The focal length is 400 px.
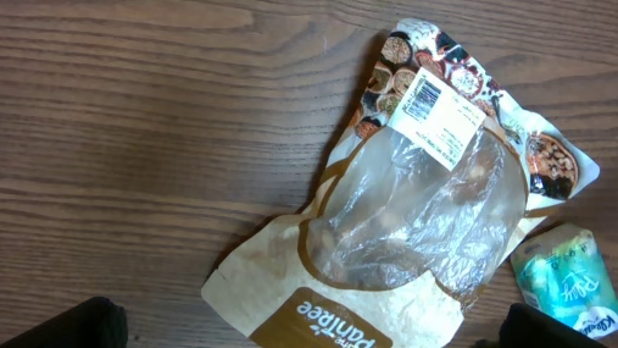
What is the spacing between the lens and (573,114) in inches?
10.98

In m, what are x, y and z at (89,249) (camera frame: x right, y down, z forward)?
(-0.142, 0.049, 0.254)

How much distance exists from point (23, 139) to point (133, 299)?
12.2 cm

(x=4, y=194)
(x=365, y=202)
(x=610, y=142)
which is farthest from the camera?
(x=610, y=142)

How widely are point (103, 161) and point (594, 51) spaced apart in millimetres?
342

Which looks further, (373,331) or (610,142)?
(610,142)

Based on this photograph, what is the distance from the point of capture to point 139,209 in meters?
0.26

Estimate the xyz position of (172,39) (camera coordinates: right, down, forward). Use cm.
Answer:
(-8.6, -8.4, 25.0)

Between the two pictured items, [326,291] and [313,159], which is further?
[313,159]

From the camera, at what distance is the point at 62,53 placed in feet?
0.80

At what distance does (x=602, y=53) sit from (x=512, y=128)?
114 mm

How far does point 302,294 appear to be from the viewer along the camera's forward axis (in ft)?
0.74

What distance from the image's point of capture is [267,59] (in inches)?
10.10

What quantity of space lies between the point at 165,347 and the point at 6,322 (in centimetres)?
10.1

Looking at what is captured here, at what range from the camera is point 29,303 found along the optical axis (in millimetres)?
253

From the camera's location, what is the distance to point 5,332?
0.25m

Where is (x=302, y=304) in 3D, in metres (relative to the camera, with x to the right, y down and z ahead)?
(-0.004, 0.075, 0.226)

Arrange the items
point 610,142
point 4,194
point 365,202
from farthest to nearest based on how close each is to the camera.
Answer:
point 610,142 → point 4,194 → point 365,202

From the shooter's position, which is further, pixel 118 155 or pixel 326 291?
pixel 118 155

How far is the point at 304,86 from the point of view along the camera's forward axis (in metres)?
0.26

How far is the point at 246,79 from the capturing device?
256 millimetres

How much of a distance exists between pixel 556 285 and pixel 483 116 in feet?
0.41

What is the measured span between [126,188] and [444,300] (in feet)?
0.68
